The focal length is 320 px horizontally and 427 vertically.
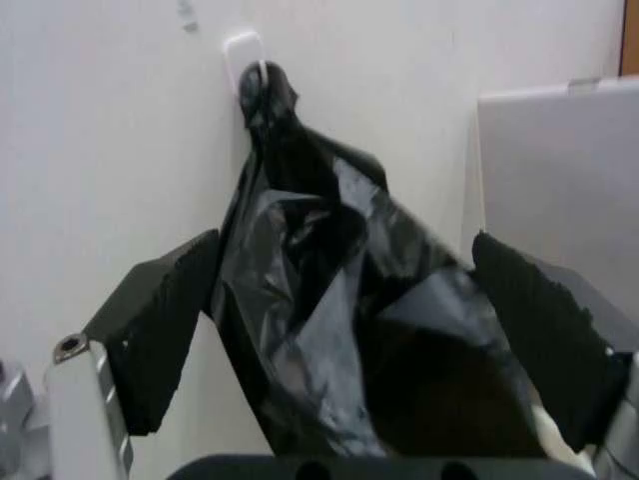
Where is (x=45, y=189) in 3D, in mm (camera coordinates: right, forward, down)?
(-258, 300, -40)

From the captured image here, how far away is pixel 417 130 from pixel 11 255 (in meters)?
0.591

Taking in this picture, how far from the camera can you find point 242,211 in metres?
0.388

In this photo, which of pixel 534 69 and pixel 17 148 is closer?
pixel 17 148

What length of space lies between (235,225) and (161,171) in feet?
0.305

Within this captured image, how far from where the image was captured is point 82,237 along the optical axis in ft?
1.058

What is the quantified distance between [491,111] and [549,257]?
0.271 m

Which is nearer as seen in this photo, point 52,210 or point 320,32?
point 52,210

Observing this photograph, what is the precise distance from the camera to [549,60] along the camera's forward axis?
0.887m

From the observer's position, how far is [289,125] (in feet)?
1.277

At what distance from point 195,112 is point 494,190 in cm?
66.3

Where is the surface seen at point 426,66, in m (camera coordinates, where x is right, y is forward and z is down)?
(0.203, 0.594, -0.249)

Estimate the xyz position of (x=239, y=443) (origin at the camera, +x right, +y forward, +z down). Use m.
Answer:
(-0.115, 0.466, 0.215)

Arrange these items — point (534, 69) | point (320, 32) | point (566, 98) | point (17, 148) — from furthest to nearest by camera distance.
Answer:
point (534, 69), point (566, 98), point (320, 32), point (17, 148)

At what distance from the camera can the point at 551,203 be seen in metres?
0.652

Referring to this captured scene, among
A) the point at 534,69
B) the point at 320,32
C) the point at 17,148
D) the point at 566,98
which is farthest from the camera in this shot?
the point at 534,69

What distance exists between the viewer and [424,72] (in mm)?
593

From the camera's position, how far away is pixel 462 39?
2.117ft

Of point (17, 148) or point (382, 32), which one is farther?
point (382, 32)

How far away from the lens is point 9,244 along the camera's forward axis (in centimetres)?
29.1

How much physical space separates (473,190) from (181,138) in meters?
0.650

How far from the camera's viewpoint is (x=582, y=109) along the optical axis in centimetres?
55.1

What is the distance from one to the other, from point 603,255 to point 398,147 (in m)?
0.434
